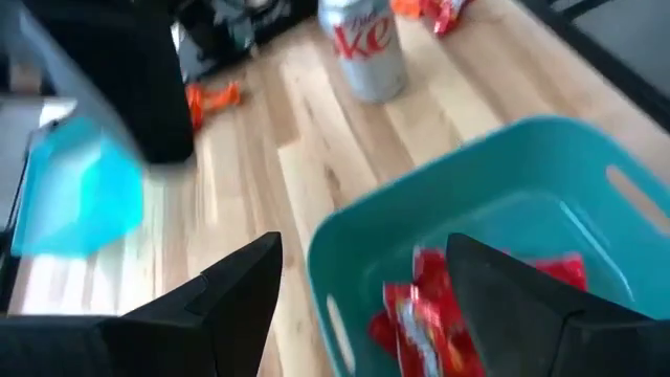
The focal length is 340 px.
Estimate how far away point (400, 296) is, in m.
0.25
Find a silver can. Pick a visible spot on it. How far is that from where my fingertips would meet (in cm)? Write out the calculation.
Where the fingertips would meet: pixel (368, 250), depth ≈ 11.0 cm
Silver can: pixel (357, 21), depth ≈ 29.0 cm
Forward = object depth - fingertip depth = 29.0 - 11.0 = 18.0 cm
Right of the fingertips ≈ 0.7 cm
Down from the fingertips ≈ -16.5 cm
Total distance = √(forward² + right² + down²) = √(18.0² + 0.7² + (-16.5)²) = 24.4 cm
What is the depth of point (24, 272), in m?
0.46
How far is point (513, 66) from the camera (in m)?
0.34
